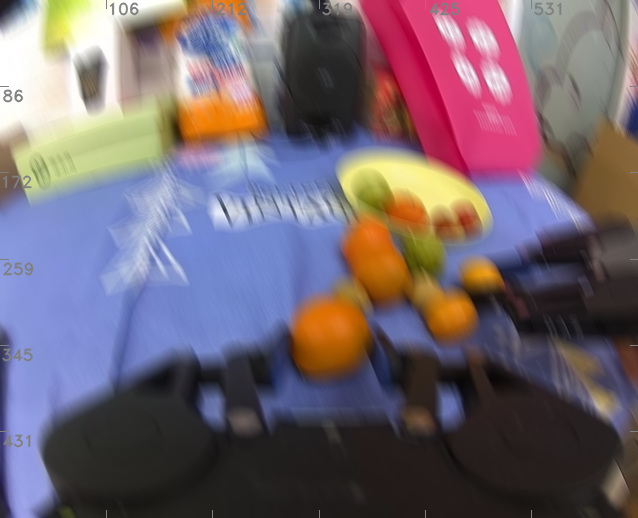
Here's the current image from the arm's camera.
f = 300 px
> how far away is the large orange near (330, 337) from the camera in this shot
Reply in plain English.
Looking through the camera, the large orange near (330, 337) is about 132 mm away.
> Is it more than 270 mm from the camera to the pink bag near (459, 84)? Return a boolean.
True
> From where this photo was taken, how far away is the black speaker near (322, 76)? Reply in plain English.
From the lens, the black speaker near (322, 76) is about 388 mm away.
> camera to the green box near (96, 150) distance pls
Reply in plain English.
The green box near (96, 150) is at a depth of 304 mm.
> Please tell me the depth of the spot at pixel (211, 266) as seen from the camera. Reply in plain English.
Looking through the camera, the spot at pixel (211, 266) is about 219 mm away.
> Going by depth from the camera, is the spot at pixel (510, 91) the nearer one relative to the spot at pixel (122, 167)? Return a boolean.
False
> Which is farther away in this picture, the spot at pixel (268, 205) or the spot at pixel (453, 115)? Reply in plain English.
Looking at the spot at pixel (268, 205) and the spot at pixel (453, 115), the one further back is the spot at pixel (453, 115).
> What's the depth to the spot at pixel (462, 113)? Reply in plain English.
Seen from the camera, the spot at pixel (462, 113) lies at a depth of 381 mm.
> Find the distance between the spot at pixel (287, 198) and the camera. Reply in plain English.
The range from the camera to the spot at pixel (287, 198) is 316 mm.
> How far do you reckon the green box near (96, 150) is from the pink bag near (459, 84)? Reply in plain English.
distance from the green box near (96, 150) to the pink bag near (459, 84) is roughly 564 mm
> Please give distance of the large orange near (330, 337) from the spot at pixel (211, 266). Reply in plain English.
The 3D distance between the large orange near (330, 337) and the spot at pixel (211, 266) comes to 131 mm.
